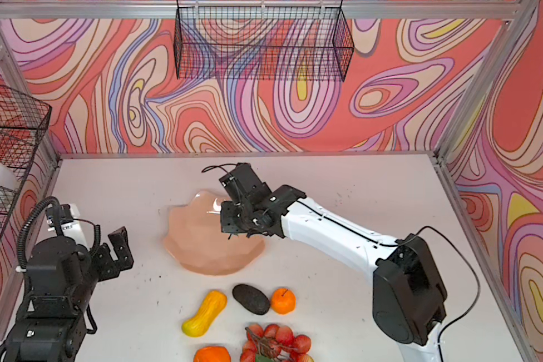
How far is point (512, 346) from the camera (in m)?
0.875
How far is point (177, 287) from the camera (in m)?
0.954
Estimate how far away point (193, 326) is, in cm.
86.1
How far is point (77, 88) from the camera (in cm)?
110.4
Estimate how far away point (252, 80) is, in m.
1.108
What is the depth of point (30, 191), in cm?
115.2
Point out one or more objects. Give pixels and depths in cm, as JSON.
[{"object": "red fake grape bunch", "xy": [272, 355], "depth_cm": 81.6}]
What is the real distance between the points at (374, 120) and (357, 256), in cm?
73.4
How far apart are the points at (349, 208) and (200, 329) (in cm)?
53.3
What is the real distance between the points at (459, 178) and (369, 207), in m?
0.329
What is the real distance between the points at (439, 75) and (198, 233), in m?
0.767
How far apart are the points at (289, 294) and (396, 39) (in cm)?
68.3
